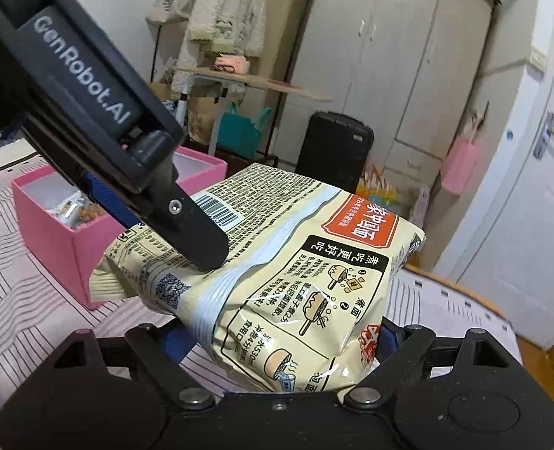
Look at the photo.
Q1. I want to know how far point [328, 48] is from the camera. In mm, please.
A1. Around 1454 mm.

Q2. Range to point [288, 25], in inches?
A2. Around 59.6 in.

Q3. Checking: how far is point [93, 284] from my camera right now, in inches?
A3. Around 4.7 in.

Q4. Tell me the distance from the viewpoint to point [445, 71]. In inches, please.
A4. Around 52.2 in.

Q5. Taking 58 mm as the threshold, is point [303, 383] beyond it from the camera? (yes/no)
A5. Yes.

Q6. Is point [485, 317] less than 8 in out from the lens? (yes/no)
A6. No.

